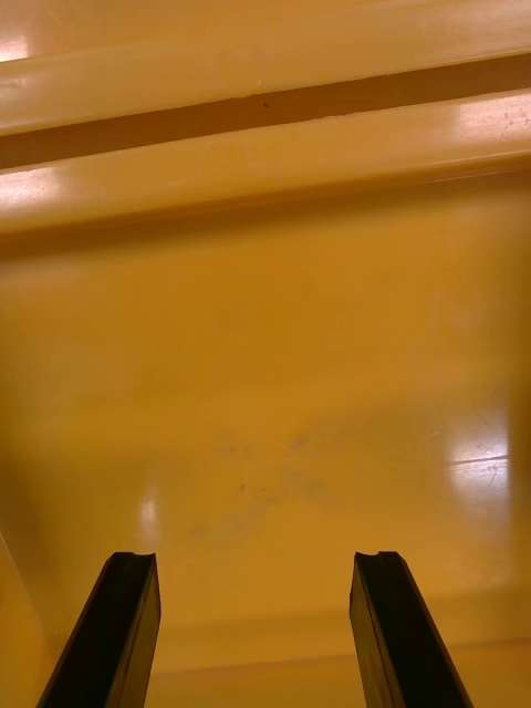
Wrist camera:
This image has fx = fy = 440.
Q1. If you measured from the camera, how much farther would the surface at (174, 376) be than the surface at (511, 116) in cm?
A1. 9 centimetres.

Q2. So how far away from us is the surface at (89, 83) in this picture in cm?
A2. 10 centimetres.

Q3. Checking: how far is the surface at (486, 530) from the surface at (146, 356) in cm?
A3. 20 centimetres.

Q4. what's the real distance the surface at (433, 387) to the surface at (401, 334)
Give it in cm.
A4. 3 centimetres.

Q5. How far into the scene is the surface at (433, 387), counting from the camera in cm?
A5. 21 centimetres.

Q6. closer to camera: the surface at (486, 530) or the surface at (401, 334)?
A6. The surface at (401, 334).

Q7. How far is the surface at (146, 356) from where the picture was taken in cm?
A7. 20 centimetres.

